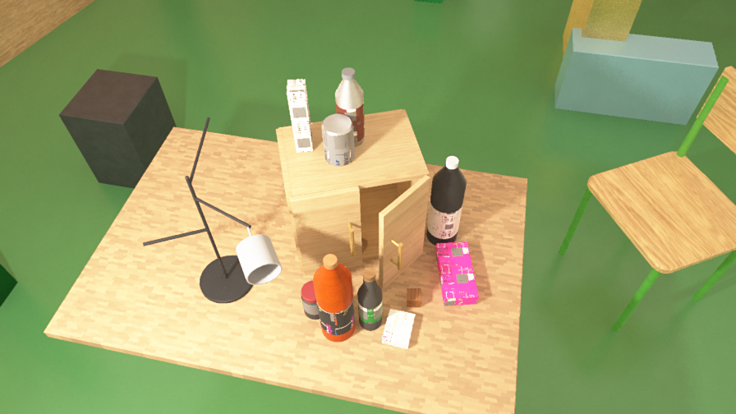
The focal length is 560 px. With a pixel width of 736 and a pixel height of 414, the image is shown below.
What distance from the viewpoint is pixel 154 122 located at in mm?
2529

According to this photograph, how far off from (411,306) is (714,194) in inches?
49.77

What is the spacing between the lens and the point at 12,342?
2164 mm

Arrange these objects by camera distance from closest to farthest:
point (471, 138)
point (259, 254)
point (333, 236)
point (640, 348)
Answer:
point (259, 254) < point (333, 236) < point (640, 348) < point (471, 138)

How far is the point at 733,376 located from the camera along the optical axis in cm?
203.3

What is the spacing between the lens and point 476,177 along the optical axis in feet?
5.779

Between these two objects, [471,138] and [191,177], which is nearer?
[191,177]

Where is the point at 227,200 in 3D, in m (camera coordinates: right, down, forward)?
(-0.431, -0.022, 1.718)

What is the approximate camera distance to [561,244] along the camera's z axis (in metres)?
2.413

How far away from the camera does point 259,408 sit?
1.987 m

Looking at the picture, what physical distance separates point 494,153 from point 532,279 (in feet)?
2.402

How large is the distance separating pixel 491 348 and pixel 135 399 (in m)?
1.350

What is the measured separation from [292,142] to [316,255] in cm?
30.5

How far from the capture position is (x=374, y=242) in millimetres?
1591

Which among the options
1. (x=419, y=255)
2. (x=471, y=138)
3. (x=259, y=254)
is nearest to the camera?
(x=259, y=254)

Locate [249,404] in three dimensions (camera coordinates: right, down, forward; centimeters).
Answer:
(-42.5, 70.7, 199.7)

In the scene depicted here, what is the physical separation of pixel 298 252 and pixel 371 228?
251 millimetres

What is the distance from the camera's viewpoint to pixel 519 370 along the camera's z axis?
206.0 cm

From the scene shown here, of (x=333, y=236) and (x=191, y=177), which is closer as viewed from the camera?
(x=191, y=177)

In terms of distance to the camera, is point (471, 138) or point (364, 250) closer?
point (364, 250)

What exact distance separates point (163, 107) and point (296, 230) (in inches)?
59.82

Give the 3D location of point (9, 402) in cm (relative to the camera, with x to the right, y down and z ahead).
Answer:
(-129.6, 70.5, 201.6)

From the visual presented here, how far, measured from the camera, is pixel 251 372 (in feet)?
4.491
